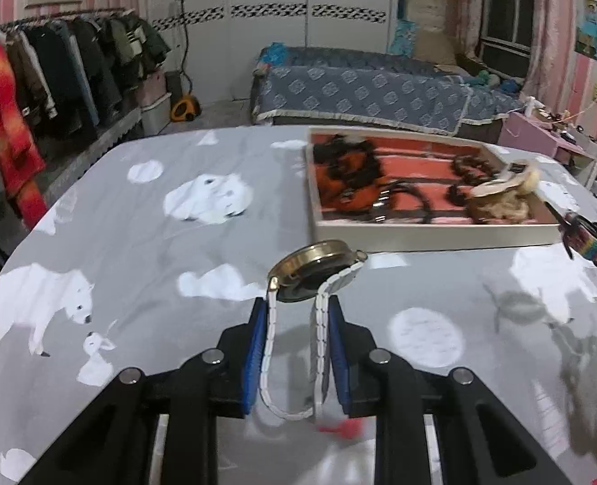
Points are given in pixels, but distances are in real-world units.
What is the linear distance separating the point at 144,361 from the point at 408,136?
46.1 cm

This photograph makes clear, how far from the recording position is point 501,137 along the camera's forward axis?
1495 millimetres

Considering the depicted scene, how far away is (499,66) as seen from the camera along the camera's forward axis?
2071 mm

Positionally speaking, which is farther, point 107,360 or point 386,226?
point 386,226

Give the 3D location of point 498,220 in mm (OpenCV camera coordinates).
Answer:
(255, -25, 289)

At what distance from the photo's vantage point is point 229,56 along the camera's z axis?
2.71 m

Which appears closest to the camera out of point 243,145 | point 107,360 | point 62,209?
point 107,360

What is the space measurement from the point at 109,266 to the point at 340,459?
0.848 feet

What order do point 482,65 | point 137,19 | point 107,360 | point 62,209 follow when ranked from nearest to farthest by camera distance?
point 107,360, point 62,209, point 137,19, point 482,65

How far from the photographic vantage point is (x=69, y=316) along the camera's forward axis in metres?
0.18

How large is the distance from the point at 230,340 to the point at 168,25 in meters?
3.71

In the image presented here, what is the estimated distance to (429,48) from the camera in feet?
8.65

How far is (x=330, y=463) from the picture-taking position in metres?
0.13

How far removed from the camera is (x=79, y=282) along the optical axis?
0.21m

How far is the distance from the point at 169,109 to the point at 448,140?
9.955 feet

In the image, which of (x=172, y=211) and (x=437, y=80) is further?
(x=437, y=80)

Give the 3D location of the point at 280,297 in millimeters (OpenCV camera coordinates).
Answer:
(-8, 25, 125)

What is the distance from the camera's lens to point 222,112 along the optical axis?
2.81 meters

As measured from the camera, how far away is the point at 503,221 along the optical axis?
289mm

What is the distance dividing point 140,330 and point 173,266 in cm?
7.0

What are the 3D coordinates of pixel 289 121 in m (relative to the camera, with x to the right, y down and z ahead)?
(-0.047, -0.654, 1.418)

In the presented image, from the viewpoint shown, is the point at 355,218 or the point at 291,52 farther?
the point at 291,52

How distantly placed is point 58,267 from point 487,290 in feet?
1.45
